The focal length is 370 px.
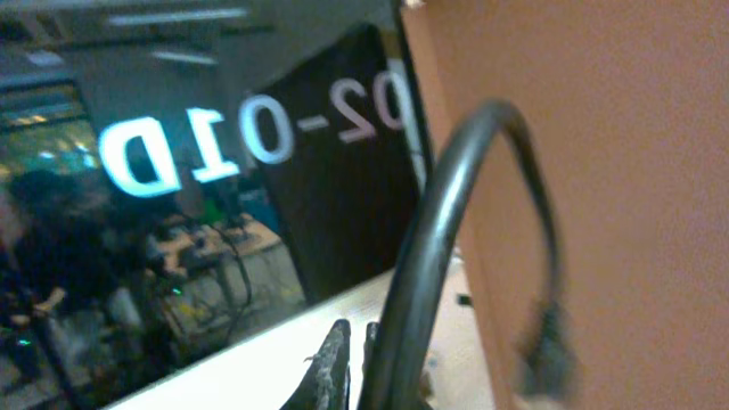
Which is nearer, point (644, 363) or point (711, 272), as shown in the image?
point (711, 272)

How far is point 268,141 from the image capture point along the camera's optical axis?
0.571 metres

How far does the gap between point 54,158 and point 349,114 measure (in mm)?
416

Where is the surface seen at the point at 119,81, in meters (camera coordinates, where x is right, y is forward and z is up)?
(-0.311, 0.470, 0.158)

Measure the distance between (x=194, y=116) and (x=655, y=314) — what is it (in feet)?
2.060

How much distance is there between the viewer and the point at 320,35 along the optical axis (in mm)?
614

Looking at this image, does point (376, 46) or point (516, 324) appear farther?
point (376, 46)

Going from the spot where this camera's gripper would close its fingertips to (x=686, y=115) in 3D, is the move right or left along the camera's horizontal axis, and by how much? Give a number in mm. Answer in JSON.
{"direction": "right", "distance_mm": 300}

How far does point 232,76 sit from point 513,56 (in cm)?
38.8

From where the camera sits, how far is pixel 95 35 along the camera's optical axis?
0.456 m

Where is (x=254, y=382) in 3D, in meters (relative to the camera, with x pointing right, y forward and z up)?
(-0.137, 0.471, -0.227)

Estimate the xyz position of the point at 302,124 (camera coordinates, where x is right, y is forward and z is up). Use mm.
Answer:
(-95, 601, 130)

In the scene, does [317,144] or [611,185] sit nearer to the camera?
[611,185]

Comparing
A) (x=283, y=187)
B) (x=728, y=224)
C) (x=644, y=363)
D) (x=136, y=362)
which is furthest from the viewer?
(x=283, y=187)

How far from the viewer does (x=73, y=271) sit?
0.442 metres

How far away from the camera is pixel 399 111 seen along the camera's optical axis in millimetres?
701

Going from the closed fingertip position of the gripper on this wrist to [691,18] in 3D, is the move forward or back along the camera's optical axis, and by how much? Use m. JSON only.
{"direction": "forward", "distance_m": 0.223}

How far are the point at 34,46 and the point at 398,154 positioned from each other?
21.00 inches

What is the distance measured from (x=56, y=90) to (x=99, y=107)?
4.5cm

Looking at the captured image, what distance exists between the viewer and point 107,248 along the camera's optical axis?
460mm

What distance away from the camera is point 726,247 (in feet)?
1.124

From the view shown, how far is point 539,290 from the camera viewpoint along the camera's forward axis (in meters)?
0.540

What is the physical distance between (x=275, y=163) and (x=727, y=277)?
1.804 feet

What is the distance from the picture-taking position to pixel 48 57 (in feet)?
1.420

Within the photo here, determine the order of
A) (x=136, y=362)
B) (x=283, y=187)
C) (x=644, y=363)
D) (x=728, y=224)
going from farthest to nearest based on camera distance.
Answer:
(x=283, y=187), (x=136, y=362), (x=644, y=363), (x=728, y=224)

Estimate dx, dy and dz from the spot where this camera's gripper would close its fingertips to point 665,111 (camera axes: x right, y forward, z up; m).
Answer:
(0.291, 0.255, 0.124)

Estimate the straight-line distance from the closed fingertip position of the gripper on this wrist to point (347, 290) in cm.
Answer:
55.4
